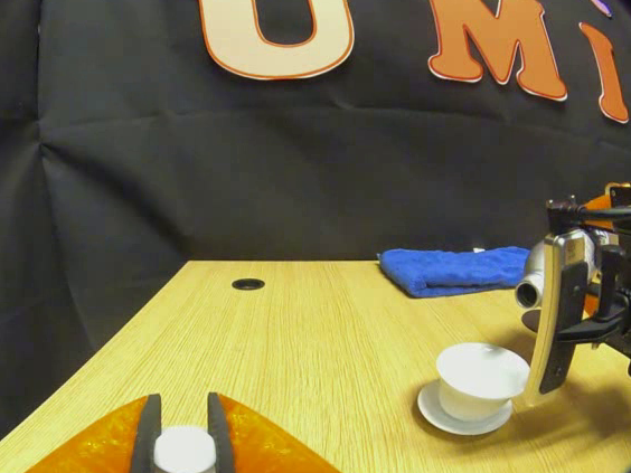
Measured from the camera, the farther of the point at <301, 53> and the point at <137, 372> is the point at <301, 53>.
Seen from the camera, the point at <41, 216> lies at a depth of 50.5 centimeters.
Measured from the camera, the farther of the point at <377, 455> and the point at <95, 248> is the point at <95, 248>.
